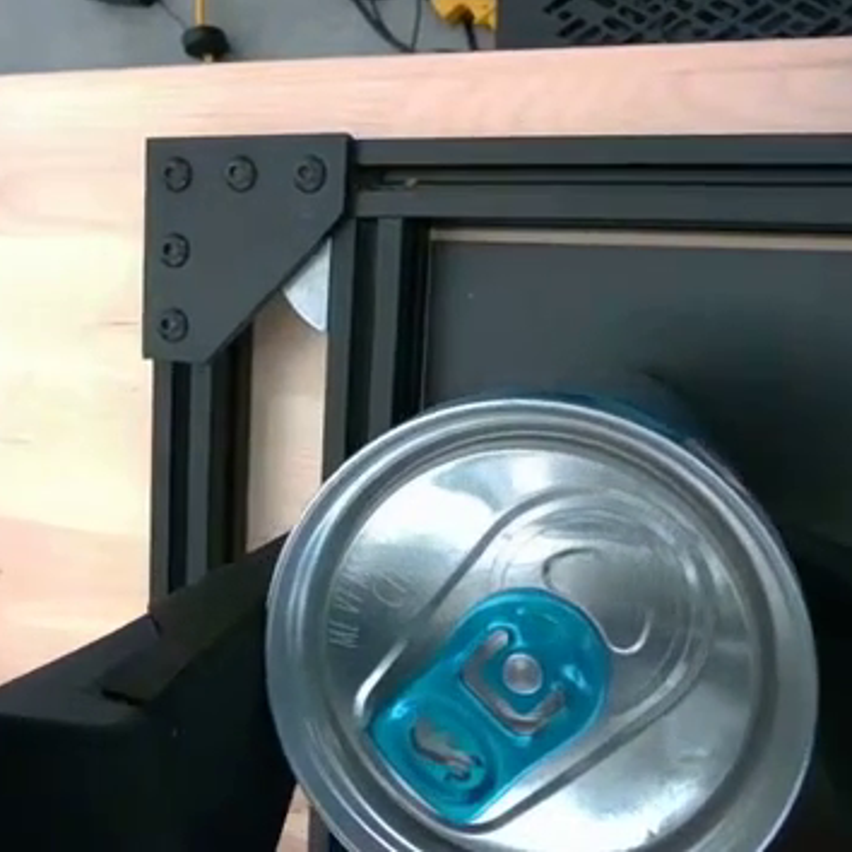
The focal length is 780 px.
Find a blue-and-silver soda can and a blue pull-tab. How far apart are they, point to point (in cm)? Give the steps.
Blue-and-silver soda can: pixel (540, 651), depth ≈ 7.5 cm
Blue pull-tab: pixel (504, 699), depth ≈ 7.5 cm
Offset in the image plane ≈ 0.6 cm
Depth offset = 7.5 - 7.5 = 0.0 cm
Distance = √(offset in the image plane² + depth offset²) = √(0.6² + 0.0²) = 0.6 cm
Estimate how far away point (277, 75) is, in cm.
22.1
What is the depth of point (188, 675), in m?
0.063
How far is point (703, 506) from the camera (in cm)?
7.5
